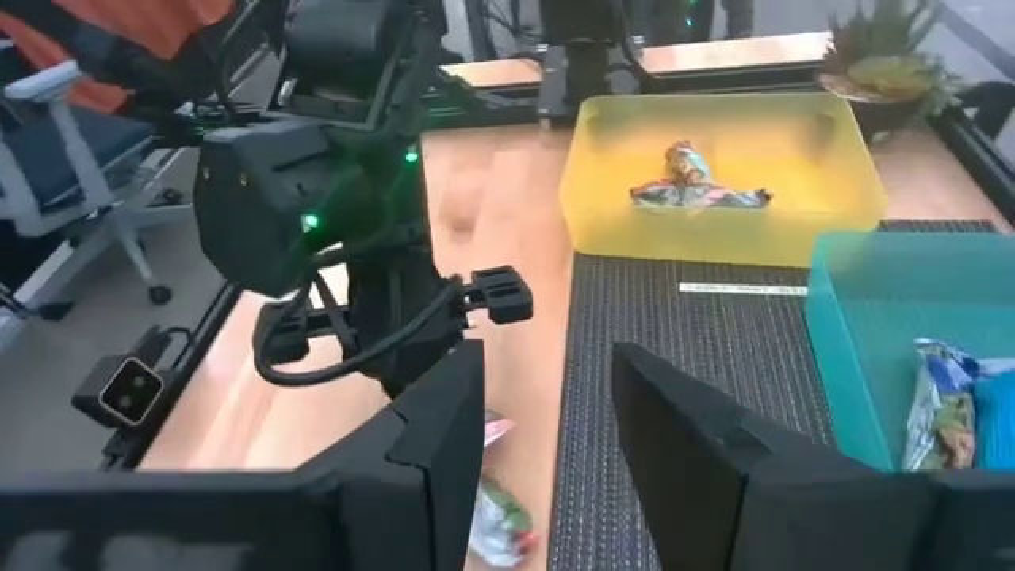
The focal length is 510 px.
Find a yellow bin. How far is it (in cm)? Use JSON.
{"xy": [777, 141], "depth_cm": 54.3}
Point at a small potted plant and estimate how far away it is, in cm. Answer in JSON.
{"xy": [893, 80], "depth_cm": 49.2}
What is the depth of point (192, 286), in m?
1.89
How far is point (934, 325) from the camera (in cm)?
38.3
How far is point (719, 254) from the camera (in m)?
0.45
